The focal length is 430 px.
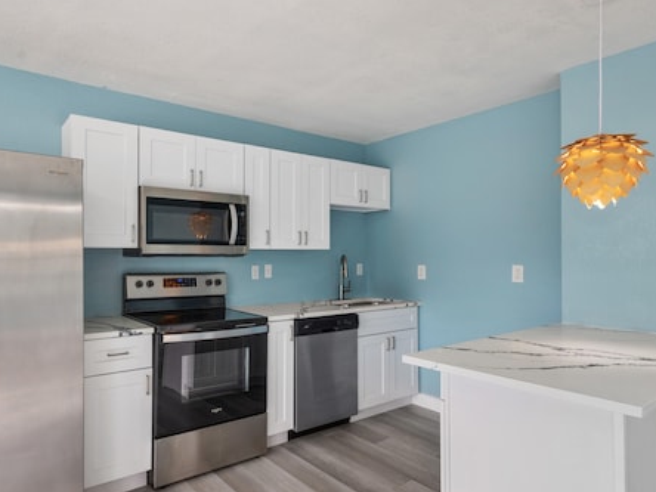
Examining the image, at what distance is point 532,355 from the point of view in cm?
189

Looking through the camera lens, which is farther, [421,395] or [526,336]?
[421,395]

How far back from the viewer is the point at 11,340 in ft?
5.90

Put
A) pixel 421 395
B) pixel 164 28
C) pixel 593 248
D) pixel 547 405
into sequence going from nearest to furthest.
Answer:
pixel 547 405 → pixel 164 28 → pixel 593 248 → pixel 421 395

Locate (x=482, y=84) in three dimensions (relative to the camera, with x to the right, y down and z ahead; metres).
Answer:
(1.02, -1.09, 3.10)

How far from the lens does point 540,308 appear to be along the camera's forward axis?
333cm

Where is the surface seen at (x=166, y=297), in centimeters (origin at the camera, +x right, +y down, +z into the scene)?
(-117, 37, 298)

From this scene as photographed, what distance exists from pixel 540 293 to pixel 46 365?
10.4 ft

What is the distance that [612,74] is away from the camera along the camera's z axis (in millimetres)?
2704

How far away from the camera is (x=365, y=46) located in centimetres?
244

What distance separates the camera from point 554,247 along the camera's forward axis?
10.7ft

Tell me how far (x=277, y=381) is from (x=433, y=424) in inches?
56.1

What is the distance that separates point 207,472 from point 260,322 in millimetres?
981

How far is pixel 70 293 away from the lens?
1.98m

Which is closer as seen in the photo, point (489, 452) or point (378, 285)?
point (489, 452)

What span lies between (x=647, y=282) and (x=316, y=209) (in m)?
2.19

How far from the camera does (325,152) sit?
13.8 ft

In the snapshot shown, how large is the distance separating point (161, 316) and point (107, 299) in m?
0.41

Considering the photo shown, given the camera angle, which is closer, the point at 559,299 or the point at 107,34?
the point at 107,34

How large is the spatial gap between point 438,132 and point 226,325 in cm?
253

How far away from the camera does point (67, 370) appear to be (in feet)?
6.42

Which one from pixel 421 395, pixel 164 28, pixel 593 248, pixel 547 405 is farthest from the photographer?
pixel 421 395

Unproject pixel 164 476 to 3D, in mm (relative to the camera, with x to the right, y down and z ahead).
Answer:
(-963, 1352, 2412)
